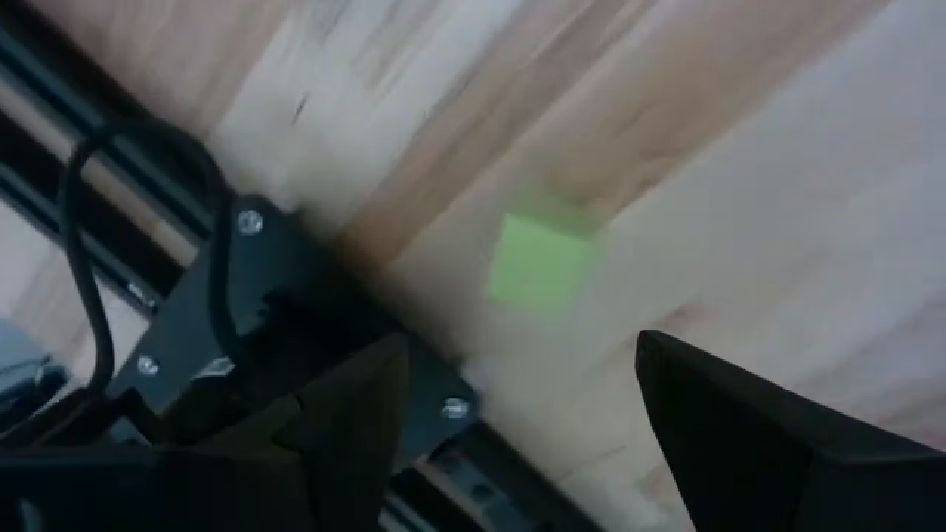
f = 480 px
The left/right gap between the gripper fingers and the green block measures 1.2 cm right.
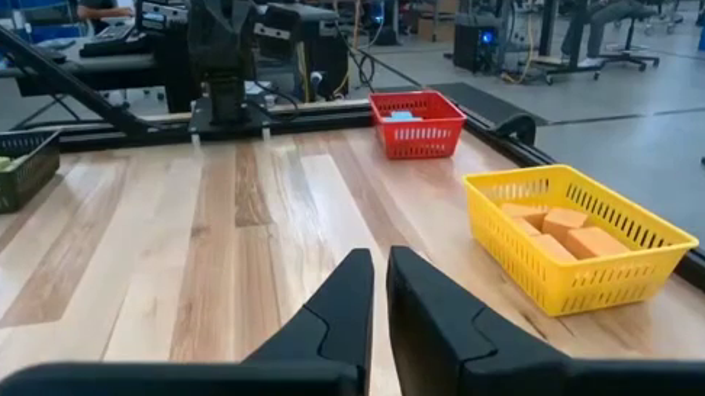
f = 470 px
The left/right gap between the gripper fingers and the orange block at x=591, y=242 measures 19.2 cm right.
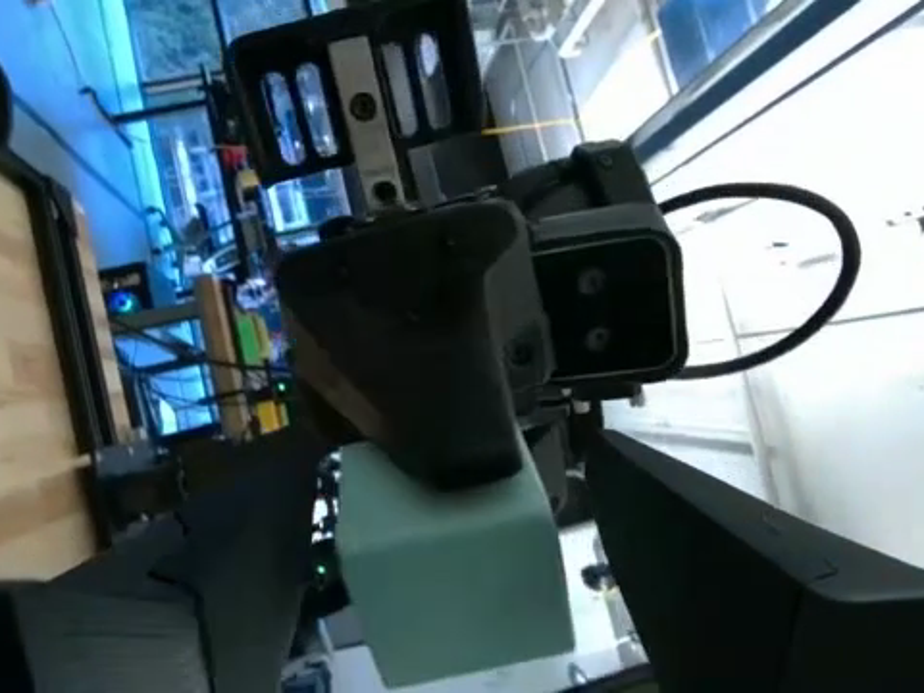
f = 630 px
The left/right gap between the gripper fingers and the light green block measures 0.2 cm left.
